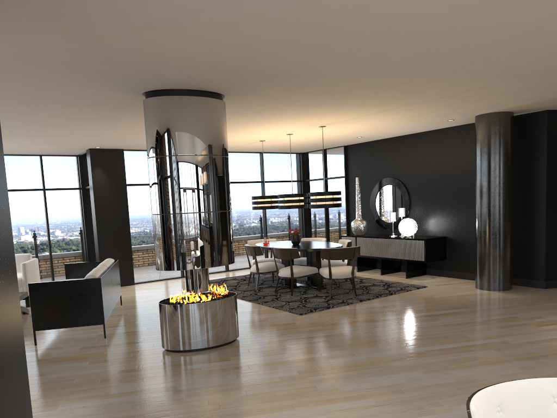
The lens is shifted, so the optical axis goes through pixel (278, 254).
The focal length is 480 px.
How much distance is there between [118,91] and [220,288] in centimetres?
232

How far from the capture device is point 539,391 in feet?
7.36

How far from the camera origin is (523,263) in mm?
7765

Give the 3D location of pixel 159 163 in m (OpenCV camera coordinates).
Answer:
(-1.22, -0.94, 4.92)

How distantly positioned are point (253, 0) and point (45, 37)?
4.87ft

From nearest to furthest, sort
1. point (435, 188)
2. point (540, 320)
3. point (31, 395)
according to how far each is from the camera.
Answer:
point (31, 395)
point (540, 320)
point (435, 188)

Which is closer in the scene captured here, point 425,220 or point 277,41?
point 277,41

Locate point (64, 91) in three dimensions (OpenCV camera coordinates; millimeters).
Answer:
(-2098, -1606, 4707)

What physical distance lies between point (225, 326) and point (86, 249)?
6.32m

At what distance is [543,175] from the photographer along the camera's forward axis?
24.2ft

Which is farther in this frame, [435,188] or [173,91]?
[435,188]

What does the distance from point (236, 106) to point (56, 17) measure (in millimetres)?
3085

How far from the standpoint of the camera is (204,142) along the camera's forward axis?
5.00 meters

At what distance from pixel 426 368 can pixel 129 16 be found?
3640 mm

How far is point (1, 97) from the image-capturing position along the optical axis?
15.9ft

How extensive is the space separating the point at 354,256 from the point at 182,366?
12.0 ft

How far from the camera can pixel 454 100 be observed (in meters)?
6.18

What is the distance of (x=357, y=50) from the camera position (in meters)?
3.87

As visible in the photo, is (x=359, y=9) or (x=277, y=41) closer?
(x=359, y=9)

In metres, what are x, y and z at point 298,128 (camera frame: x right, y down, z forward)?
(0.33, -2.09, 7.94)

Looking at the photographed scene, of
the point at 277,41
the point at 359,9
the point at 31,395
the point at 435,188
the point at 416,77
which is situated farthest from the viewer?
the point at 435,188

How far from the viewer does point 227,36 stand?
339cm

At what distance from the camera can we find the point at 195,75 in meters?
4.37
